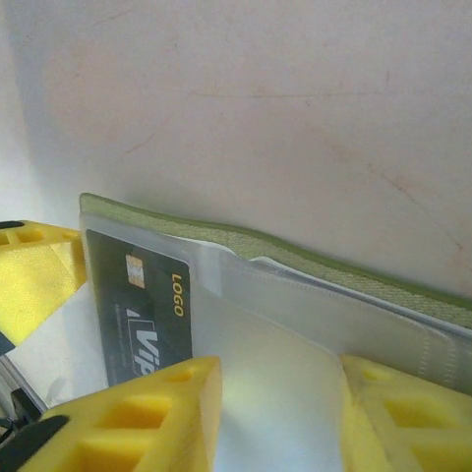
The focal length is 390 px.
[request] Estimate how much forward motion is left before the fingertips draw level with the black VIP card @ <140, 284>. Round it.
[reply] 4 centimetres.
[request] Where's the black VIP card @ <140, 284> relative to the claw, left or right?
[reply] Left.
